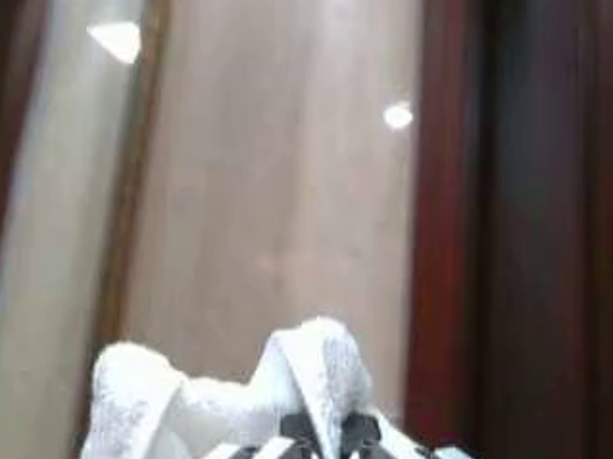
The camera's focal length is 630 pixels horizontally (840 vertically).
> Pick the nearer of the surface at x=198, y=135 and the surface at x=125, y=317.
Options: the surface at x=125, y=317 | the surface at x=198, y=135
the surface at x=125, y=317
> The surface at x=196, y=208 — depth?
Options: 43 cm | 93 cm
93 cm
> In three-dimensional space, how far apart are the surface at x=125, y=317 and the surface at x=196, y=208?
Options: 17 cm | 41 cm | 26 cm
17 cm
> What's the range from the camera to the surface at x=304, y=95?
Options: 90 cm | 61 cm | 132 cm | 194 cm
90 cm
